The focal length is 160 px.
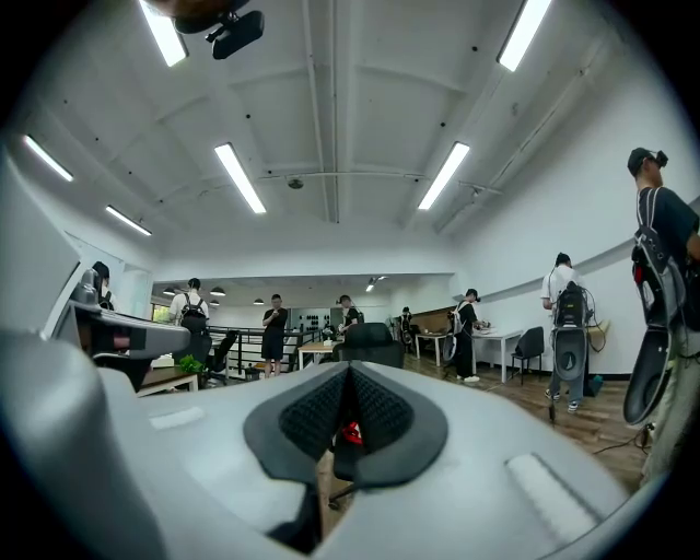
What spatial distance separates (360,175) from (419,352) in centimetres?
557.1

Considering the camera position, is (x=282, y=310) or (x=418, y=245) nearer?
(x=282, y=310)

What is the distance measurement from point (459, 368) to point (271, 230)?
15.719 feet

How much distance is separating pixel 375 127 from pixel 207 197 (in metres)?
3.572

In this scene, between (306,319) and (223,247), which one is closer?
(223,247)

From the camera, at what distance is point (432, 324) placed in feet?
15.987

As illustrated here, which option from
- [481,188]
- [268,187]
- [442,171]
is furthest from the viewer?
[268,187]

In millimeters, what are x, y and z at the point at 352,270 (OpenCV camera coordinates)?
(56, -196, 3400)

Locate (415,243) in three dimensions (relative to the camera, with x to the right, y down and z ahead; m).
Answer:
(1.508, -0.855, 3.643)

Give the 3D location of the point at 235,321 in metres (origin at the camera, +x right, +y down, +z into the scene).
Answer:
(-3.954, 1.414, 4.981)

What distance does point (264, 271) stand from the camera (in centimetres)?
331.2

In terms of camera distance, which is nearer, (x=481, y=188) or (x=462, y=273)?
(x=481, y=188)

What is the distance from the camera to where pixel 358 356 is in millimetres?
1153

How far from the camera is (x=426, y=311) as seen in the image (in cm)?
522.7

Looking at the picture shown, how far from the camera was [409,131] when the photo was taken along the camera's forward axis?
173.0 centimetres

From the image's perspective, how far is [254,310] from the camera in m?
5.031

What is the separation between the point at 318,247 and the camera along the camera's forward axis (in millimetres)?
3517

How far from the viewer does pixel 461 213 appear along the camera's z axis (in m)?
2.901

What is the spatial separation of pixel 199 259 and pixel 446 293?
6527mm

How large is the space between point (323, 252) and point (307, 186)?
135.8 centimetres

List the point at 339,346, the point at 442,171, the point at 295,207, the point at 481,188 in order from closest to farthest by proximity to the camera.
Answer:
the point at 339,346 → the point at 442,171 → the point at 481,188 → the point at 295,207

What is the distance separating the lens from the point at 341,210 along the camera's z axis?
131.02 inches

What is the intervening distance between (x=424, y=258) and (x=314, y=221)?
2676 millimetres
